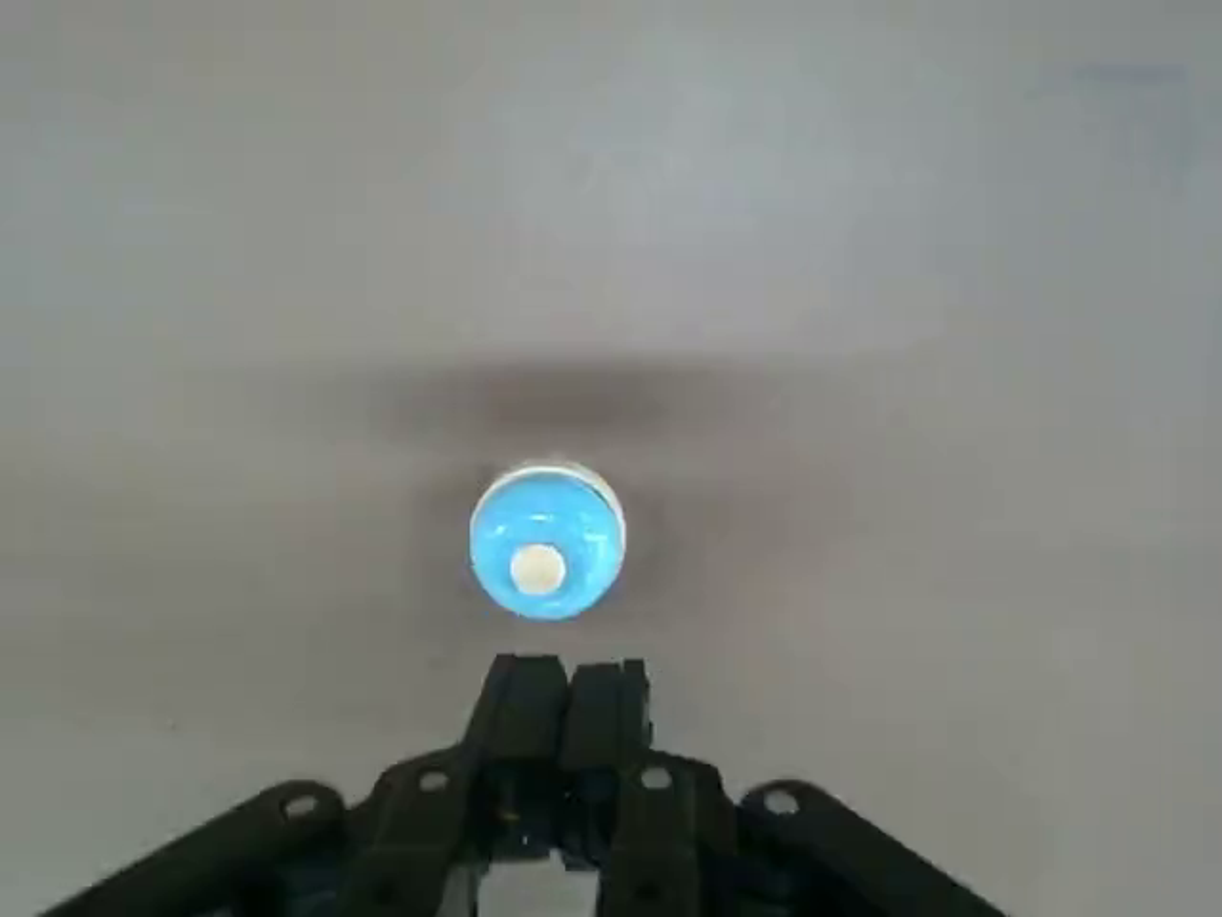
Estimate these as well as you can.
Operator: How far is the small round light-blue bell from where the picture was taken? (Unit: millimeters) Leave out the unit.
Robot: 278
Operator: is the small round light-blue bell over 100 mm wide
(yes/no)
Robot: No
